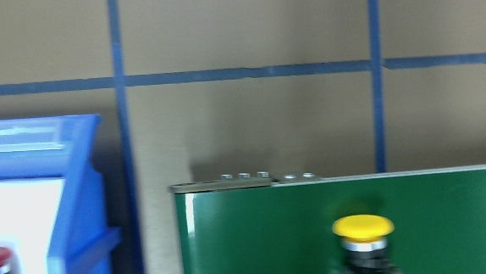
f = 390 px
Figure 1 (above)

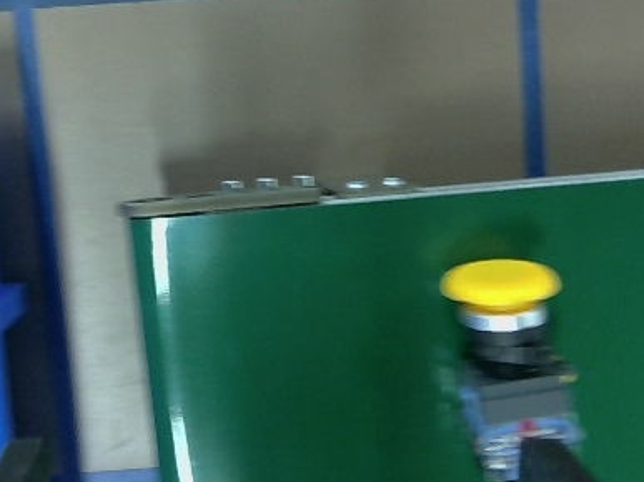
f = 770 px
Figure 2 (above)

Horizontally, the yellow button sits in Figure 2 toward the right.
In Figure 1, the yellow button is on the right.
